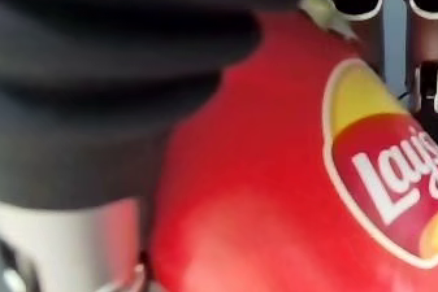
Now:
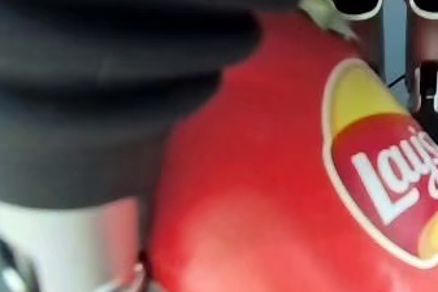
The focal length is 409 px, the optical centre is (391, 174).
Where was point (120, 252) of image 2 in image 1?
on the gripper
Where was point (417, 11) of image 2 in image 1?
on the gripper
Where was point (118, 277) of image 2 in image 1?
on the gripper
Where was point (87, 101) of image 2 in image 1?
on the gripper
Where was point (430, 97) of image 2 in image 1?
on the gripper
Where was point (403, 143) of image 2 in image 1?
on the gripper
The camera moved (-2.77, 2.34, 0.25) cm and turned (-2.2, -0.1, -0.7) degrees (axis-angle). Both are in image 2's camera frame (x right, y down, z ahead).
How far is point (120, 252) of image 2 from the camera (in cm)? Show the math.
Match in image 1: it moves with the camera, so can't triangulate
Depth by eye ~ 6.6 cm
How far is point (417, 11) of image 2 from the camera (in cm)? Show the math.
Match in image 1: it moves with the camera, so can't triangulate
Depth by eye ~ 12.1 cm
